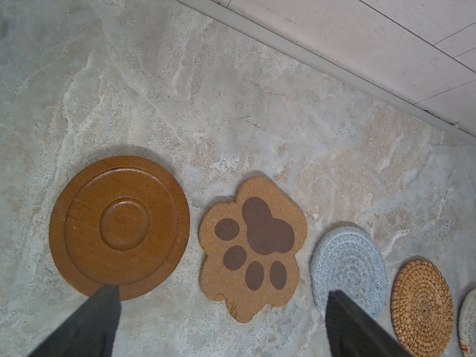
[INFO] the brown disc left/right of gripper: left
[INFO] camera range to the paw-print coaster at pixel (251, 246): 26 centimeters
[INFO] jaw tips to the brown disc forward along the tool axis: 11 centimeters
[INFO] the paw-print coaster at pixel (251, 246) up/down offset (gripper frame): down 12 centimeters
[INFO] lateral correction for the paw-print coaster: right
